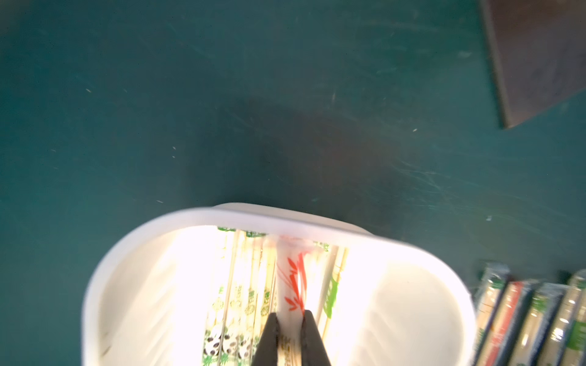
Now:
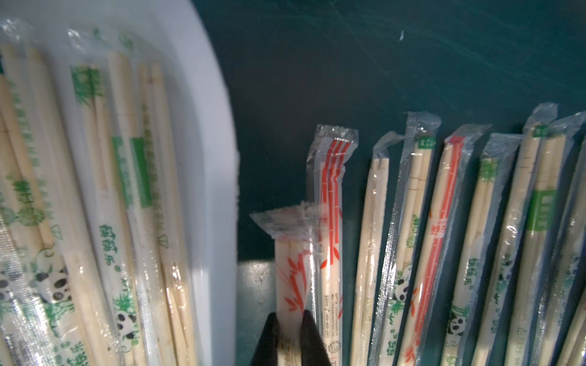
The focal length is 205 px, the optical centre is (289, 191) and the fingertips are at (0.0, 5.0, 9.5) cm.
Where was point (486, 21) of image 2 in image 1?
[547, 212]
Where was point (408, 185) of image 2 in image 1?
[479, 308]
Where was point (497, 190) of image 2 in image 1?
[545, 317]
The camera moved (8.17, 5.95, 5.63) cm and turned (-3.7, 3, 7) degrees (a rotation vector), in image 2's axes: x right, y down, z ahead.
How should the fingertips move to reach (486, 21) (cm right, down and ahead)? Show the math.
In image 1: (547, 212)
Lens distortion: small, but non-square pixels can throw off triangulation
Depth by eye ≈ 9.9 cm
Right of the camera ≈ 9.5 cm
Down from the camera ≈ -7.8 cm
From the fingertips = (right, down, depth) - fingertips = (9.5, -7.8, 9.9) - (0.0, 5.0, 9.5) = (9.5, -12.8, 0.4) cm
Would closing now pinch that exact spot? no
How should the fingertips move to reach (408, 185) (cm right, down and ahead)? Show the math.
In image 1: (479, 308)
Lens distortion: small, but non-square pixels can throw off triangulation
Depth by eye ≈ 11.6 cm
Right of the camera = (x - centre x) · depth / focal length = (408 - 289) · 11.6 / 205 = 6.7 cm
Down from the camera = (y - centre y) · depth / focal length = (185 - 191) · 11.6 / 205 = -0.3 cm
From the fingertips = (right, down, depth) - fingertips = (6.7, -0.3, 11.6) - (0.0, 5.0, 9.5) = (6.7, -5.3, 2.1) cm
Would closing now pinch that exact spot? no
